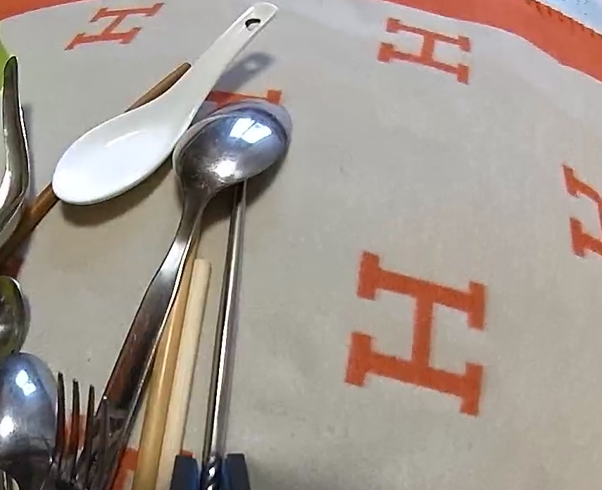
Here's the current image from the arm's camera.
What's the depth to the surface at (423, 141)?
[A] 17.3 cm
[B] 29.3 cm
[A]
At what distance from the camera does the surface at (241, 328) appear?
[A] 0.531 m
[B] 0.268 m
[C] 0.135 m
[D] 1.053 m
[C]
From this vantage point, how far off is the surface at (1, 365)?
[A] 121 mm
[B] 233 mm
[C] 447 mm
[A]
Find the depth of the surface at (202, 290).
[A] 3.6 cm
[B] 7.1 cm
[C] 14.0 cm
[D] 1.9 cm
[C]
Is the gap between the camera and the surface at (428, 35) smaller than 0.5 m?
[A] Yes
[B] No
[A]
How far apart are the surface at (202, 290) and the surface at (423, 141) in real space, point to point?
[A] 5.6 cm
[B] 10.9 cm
[B]
